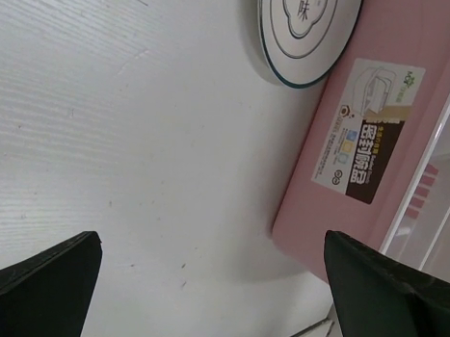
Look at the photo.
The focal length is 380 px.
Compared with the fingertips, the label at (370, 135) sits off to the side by 6.5 inches right.
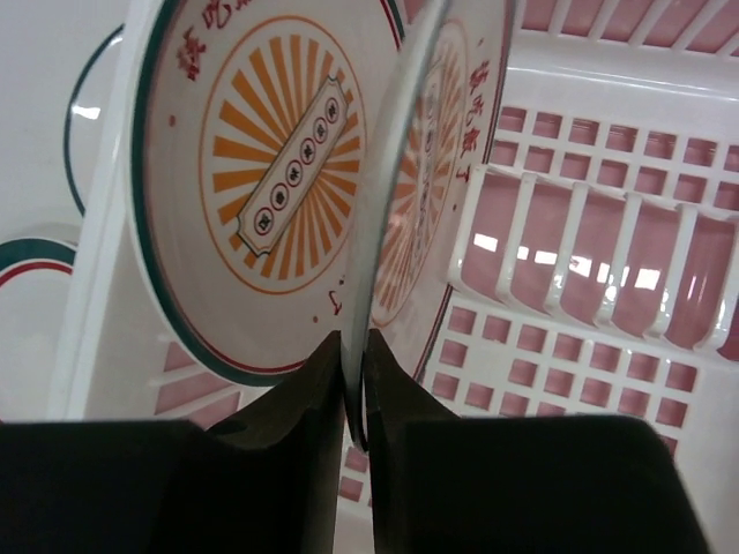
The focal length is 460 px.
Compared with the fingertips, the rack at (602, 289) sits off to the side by 5.1 inches right.
